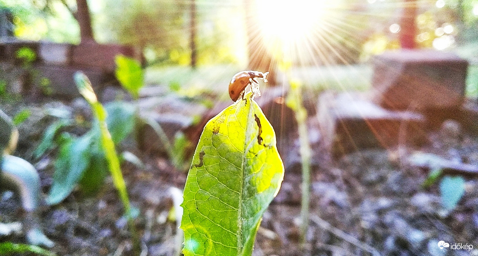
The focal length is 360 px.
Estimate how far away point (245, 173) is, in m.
0.074
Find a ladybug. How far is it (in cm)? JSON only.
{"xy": [245, 82], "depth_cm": 6.9}
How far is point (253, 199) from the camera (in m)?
0.074
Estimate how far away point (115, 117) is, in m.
0.175
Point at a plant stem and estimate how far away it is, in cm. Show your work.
Position in the image: (109, 152)
Opposite edges: (83, 73), (139, 252)
Size in the image = sqrt((139 - 83)**2 + (252 - 73)**2) = 188 px
Actual size ~ 6.6 cm
Depth = focal length * actual size / size in the image = 360 * 6.6 / 188 = 12.6 cm
